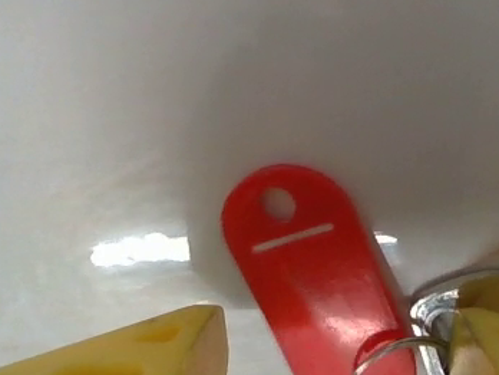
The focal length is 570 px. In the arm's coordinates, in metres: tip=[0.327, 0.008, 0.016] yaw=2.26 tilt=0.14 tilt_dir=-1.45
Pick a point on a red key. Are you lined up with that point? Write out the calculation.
Red key: at (313, 282)
Where the gripper would land: (340, 327)
Error right in the image ≈ -0.005 m
Error up in the image ≈ 0.009 m
Image right, in the arm's axes = (cos(yaw), sin(yaw)) = (cos(2.26), sin(2.26)) = (-0.636, 0.772)
Image up, in the arm's axes = (-sin(yaw), cos(yaw)) = (-0.772, -0.636)
Move = error right × image right + error up × image up = -0.005 × (-0.636, 0.772) + 0.009 × (-0.772, -0.636) = (-0.004, -0.010) m
Target = tip + move = (0.327, 0.008) + (-0.004, -0.010) = (0.323, -0.002) m
Length of the move = √((-0.004)² + (-0.010)²) = 0.011 m
Lined up (within 0.02 m)? 0.011 < 0.02, so yes
